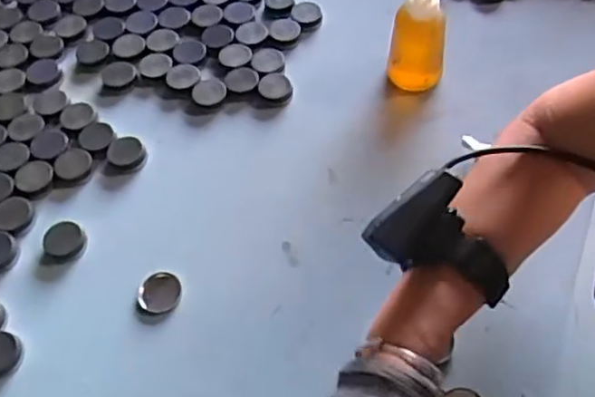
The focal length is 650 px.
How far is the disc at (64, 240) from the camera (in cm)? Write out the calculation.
Endpoints: (41, 242), (86, 242)
Actual size: about 3.8 cm
Apparent size = 86 - 41 = 45 px
Depth = focal length * actual size / apparent size = 650 * 3.8 / 45 = 54.9 cm
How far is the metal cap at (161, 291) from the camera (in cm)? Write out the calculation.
Endpoints: (136, 294), (181, 294)
Actual size: about 3.7 cm
Apparent size = 181 - 136 = 45 px
Depth = focal length * actual size / apparent size = 650 * 3.7 / 45 = 53.4 cm
